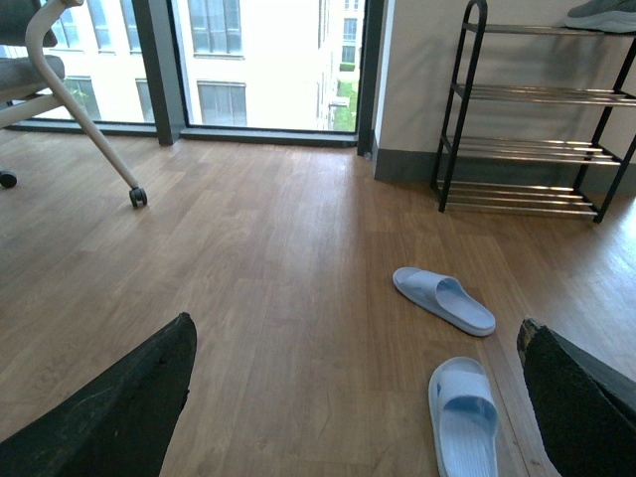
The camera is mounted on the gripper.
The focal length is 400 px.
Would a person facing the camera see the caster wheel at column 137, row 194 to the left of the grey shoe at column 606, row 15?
No.
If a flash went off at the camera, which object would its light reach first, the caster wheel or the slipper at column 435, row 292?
The slipper.
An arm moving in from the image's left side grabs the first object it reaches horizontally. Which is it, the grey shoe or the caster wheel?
The caster wheel.
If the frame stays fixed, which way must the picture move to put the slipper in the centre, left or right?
Left.
